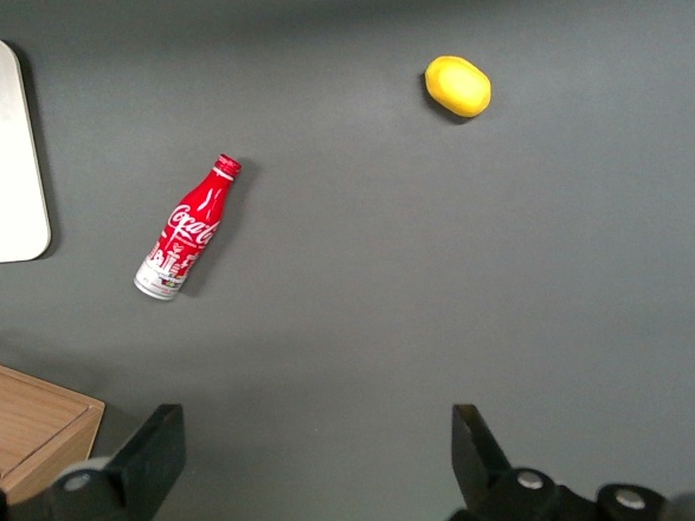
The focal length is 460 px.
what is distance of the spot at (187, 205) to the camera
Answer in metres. 0.527 m
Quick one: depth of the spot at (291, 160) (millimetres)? 555 mm
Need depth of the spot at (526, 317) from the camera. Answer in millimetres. 593 mm
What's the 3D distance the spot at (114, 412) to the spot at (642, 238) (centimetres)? 72.5 cm
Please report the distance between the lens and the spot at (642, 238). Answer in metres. 0.576 m
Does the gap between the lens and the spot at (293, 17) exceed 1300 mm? no
